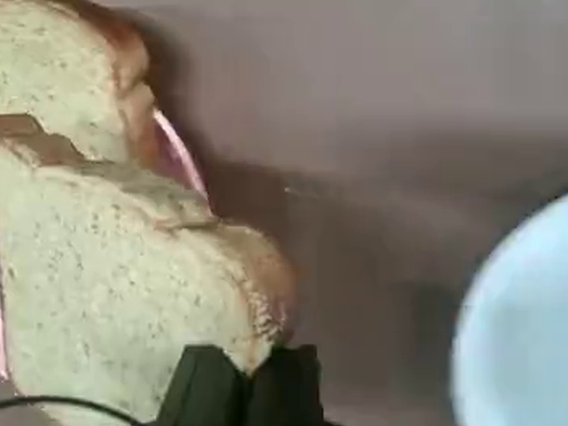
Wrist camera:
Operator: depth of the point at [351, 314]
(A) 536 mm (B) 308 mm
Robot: B
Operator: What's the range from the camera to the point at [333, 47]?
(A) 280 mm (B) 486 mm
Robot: A
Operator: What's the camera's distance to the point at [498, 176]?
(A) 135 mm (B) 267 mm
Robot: B
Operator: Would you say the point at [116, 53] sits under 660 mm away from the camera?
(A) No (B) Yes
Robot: B
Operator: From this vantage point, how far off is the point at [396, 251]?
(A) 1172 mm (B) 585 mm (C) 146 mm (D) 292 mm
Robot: D
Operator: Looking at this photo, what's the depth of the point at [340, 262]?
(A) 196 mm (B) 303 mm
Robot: B
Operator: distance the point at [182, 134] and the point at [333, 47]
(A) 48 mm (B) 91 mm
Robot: B
